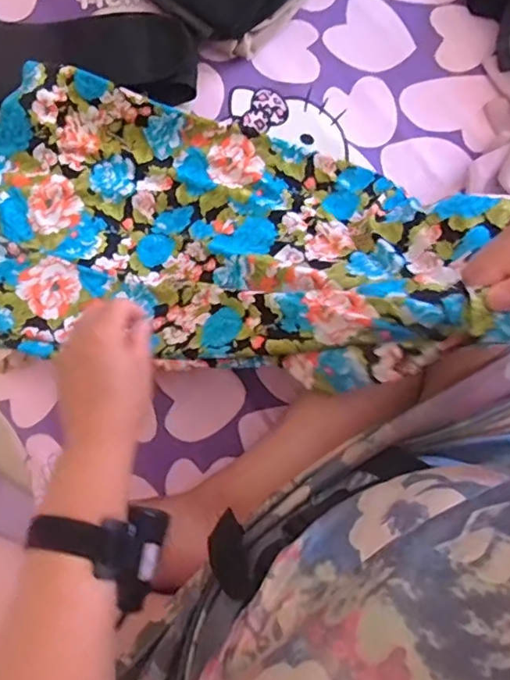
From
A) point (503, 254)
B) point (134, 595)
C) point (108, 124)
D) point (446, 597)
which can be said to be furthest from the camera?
point (108, 124)

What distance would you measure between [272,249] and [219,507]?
260mm

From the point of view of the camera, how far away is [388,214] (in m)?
0.598

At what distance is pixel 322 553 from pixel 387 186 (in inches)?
16.90

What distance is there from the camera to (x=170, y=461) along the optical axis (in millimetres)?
589

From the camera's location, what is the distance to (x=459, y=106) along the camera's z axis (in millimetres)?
676

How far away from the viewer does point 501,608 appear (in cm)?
24.9

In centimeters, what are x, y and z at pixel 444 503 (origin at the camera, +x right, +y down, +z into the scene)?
(10.7, 9.3, 34.5)

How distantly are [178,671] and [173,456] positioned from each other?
206mm

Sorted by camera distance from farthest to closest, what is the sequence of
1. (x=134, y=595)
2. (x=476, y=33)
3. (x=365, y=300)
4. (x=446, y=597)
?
(x=476, y=33)
(x=365, y=300)
(x=134, y=595)
(x=446, y=597)

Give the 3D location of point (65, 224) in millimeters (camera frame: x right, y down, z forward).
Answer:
(-211, -129, 603)

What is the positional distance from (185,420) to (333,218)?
0.933 ft

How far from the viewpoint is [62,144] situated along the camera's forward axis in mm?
608

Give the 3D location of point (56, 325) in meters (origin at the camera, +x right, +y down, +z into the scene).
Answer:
(-0.205, -0.015, 0.565)

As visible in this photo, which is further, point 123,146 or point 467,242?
point 123,146

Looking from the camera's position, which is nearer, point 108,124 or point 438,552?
point 438,552

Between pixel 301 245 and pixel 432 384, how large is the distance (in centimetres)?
18.7

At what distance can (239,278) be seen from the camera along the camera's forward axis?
58.3 cm

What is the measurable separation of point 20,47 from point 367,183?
1.397 feet

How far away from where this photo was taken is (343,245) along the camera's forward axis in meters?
0.563

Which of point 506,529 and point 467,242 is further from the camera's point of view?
point 467,242

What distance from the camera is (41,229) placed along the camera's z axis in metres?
0.597

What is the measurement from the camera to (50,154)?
61.1 centimetres
